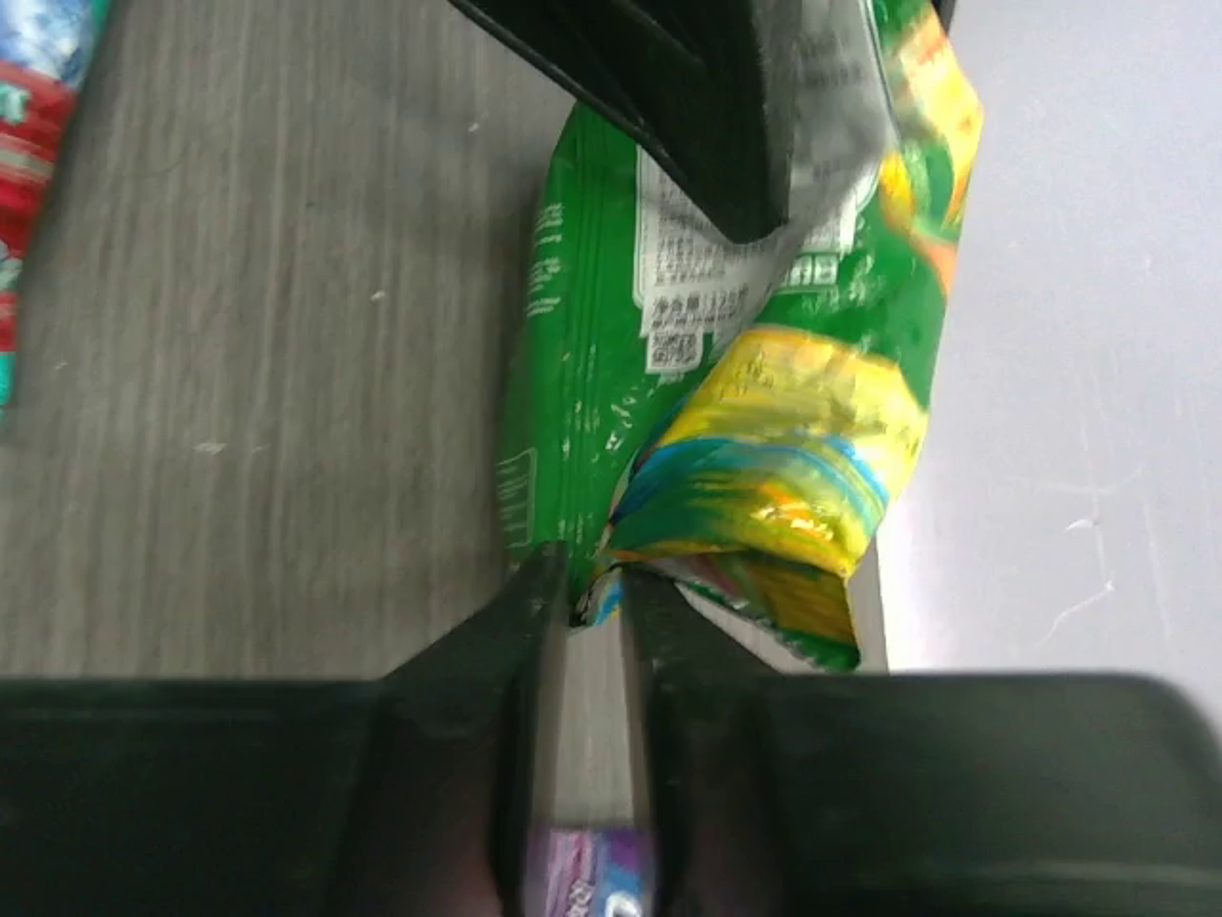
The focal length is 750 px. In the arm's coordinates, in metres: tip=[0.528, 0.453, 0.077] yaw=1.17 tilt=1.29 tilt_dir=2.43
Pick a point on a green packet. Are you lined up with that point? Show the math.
Green packet: pixel (766, 486)
Going straight down, the gripper lands at: (589, 556)
Gap right in the image ≈ -0.001 m
Gap up in the image ≈ 0.007 m
Image right, in the arm's axes = (cos(yaw), sin(yaw)) = (cos(1.17), sin(1.17)) = (0.390, 0.921)
Image up, in the arm's axes = (-sin(yaw), cos(yaw)) = (-0.921, 0.390)
Move = gap right * image right + gap up * image up = -0.001 * (0.390, 0.921) + 0.007 * (-0.921, 0.390) = (-0.007, 0.002) m
New position = tip + move = (0.528, 0.453) + (-0.007, 0.002) = (0.521, 0.455) m
Distance to move = sqrt((-0.007)^2 + 0.002^2) = 0.007 m
Lined up (within 0.02 m)? 0.007 < 0.02, so yes
